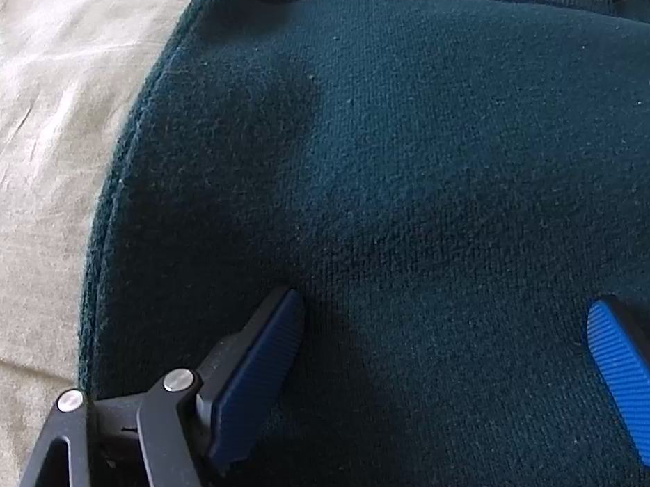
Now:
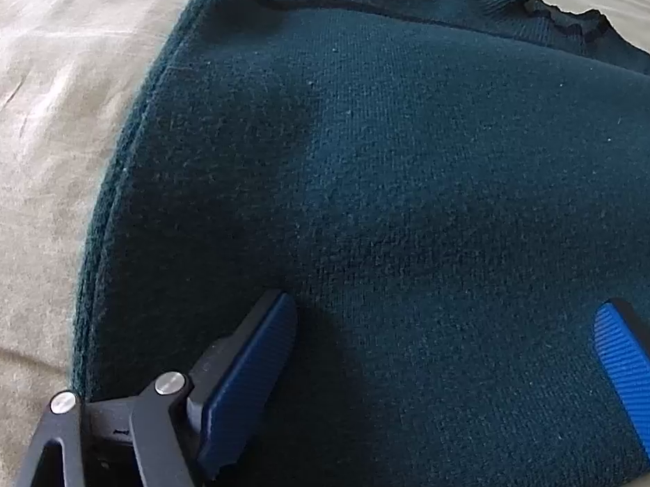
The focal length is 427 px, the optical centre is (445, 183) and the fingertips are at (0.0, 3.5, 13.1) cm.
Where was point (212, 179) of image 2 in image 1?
[208, 183]
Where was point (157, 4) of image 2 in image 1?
[162, 12]
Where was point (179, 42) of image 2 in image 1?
[176, 46]
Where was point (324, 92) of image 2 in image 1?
[325, 84]
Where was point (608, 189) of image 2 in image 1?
[639, 159]
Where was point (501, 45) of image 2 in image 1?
[516, 11]
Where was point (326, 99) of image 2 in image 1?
[326, 91]
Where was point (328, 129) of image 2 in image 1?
[329, 121]
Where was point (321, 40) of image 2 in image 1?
[322, 28]
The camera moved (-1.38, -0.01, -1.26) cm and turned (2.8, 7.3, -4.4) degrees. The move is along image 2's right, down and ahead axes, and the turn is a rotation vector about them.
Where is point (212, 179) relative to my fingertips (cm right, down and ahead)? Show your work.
Match in image 1: (208, 183)
Lens distortion: large, but it has little effect on this depth
Without the rotation = (208, 183) rotated by (-2.8, -7.3, 4.4) degrees = (131, 183)
Shift in x = 131 - 212 = -81 px
Pixels from centre = 131 - 445 = -314 px
Depth = (focal length × move right - pixels from centre × move ahead) / shift = (427 × (-1.38) - (-314) × (-1.26)) / (-81) = (-589.26 - 395.64) / (-81) = -984.9 / (-81) = 12.2 cm
Right of the camera ≈ -7.5 cm
Down from the camera ≈ -0.1 cm
From the fingertips = (right, down, depth) - fingertips = (-7.5, -0.1, 12.2) - (0.0, 3.5, 13.1) = (-7.5, -3.6, -0.9) cm
Is that point where the fingertips would close? no
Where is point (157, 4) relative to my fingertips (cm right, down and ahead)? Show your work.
Match in image 1: (162, 12)
Lens distortion: large, but it has little effect on this depth
Without the rotation = (162, 12) rotated by (-2.8, -7.3, 4.4) degrees = (98, -4)
Shift in x = 98 - 157 = -59 px
Pixels from centre = 98 - 445 = -347 px
Depth = (focal length × move right - pixels from centre × move ahead) / shift = (427 × (-1.38) - (-347) × (-1.26)) / (-59) = (-589.26 - 437.22) / (-59) = -1026.48 / (-59) = 17.4 cm
Right of the camera ≈ -15.3 cm
Down from the camera ≈ -9.5 cm
From the fingertips = (right, down, depth) - fingertips = (-15.3, -9.5, 17.4) - (0.0, 3.5, 13.1) = (-15.3, -13.0, 4.3) cm
Is that point where the fingertips would close? no
